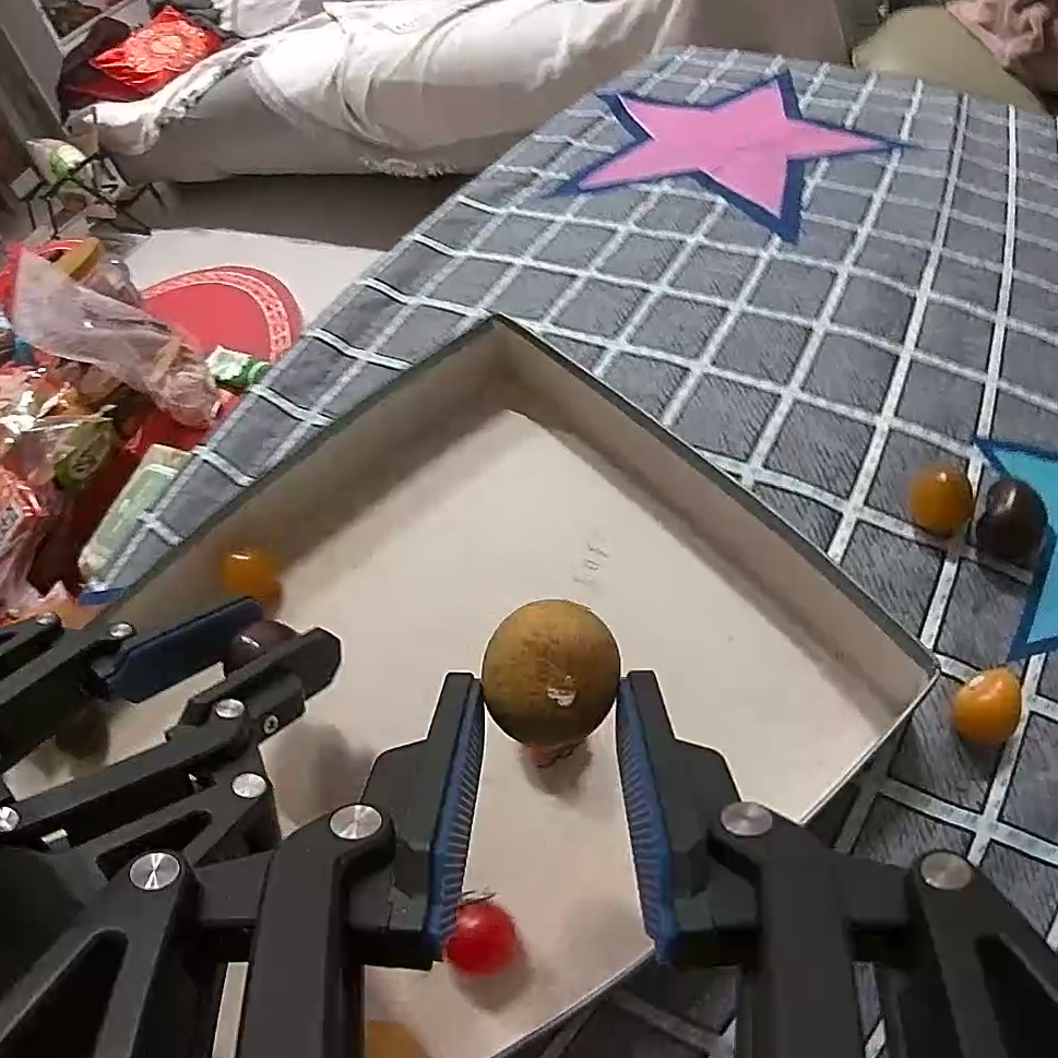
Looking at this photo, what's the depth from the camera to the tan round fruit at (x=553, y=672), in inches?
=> Looks like 4.3 inches.
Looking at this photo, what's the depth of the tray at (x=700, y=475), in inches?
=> Looks like 7.8 inches.
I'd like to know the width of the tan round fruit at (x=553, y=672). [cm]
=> That'd be about 2.6 centimetres.
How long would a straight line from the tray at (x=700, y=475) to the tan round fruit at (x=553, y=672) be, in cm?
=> Roughly 10.7 centimetres.
